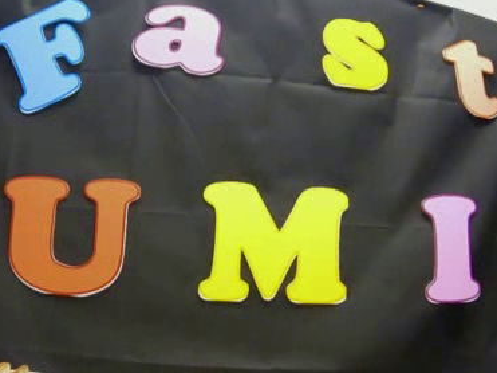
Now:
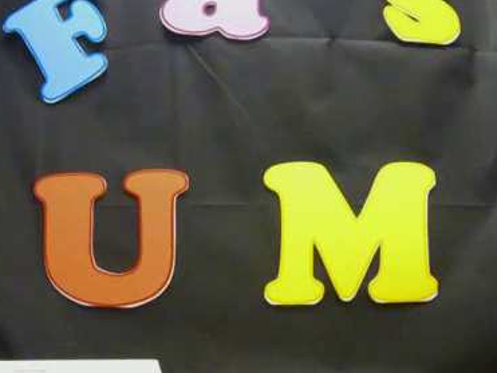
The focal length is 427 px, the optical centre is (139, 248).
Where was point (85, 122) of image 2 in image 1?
[55, 133]
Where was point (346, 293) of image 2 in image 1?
[267, 293]
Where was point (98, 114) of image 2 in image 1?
[67, 127]
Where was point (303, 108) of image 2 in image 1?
[243, 136]
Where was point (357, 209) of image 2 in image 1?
[279, 225]
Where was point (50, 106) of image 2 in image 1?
[25, 116]
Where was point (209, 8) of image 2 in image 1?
[175, 45]
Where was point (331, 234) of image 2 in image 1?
[257, 243]
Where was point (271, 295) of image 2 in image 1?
[203, 292]
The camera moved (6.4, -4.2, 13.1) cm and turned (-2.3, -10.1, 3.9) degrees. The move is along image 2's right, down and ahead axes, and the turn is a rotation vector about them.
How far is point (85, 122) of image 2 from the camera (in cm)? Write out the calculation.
In image 1: (55, 133)
Lens distortion: too large to triangulate
Depth ≈ 82.7 cm
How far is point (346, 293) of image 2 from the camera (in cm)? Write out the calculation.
In image 1: (267, 293)
Lens distortion: too large to triangulate
Depth ≈ 69.3 cm
